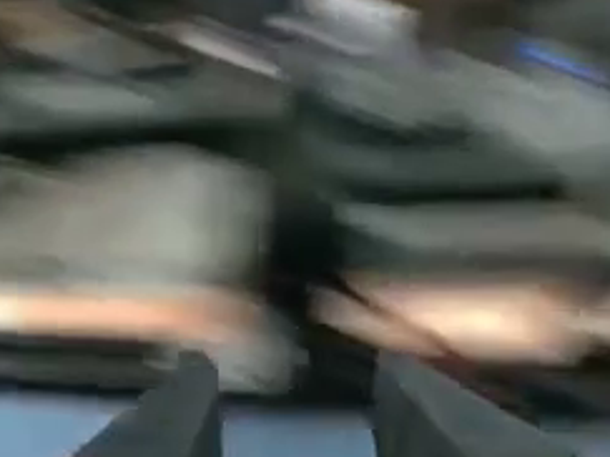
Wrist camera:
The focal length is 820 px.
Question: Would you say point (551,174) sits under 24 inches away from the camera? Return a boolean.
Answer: False

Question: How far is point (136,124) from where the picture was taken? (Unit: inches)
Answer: 34.5

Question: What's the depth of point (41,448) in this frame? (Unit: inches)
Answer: 19.9

